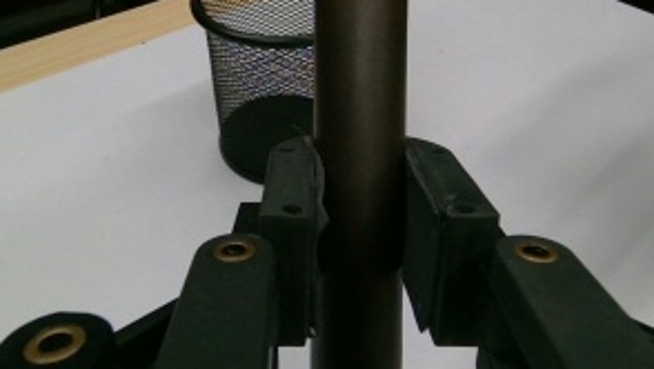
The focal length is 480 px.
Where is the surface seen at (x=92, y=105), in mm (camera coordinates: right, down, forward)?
(-162, -55, 331)

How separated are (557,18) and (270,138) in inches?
12.97

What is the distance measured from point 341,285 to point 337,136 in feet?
0.097

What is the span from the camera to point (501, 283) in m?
0.071

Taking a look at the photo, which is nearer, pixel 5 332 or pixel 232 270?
pixel 232 270

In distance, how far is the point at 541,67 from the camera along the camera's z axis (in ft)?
1.260

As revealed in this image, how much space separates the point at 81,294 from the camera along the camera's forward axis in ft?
0.760

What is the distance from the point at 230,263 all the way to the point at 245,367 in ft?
0.065

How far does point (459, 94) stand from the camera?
355 mm

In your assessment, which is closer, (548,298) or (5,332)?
(548,298)

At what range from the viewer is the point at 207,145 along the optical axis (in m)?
0.308

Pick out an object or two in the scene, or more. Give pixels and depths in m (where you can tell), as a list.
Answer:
- mesh cup (259, 56)
- handle (359, 136): 0.092 m

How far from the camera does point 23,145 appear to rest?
0.987 feet

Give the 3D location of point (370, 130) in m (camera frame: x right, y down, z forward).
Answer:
(0.008, -0.010, 0.092)

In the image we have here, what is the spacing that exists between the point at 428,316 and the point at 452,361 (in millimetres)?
150

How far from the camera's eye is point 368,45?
9.0 centimetres

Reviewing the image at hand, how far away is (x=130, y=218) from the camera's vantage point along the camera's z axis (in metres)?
0.265

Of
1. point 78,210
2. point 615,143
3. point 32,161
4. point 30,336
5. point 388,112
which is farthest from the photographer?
point 615,143
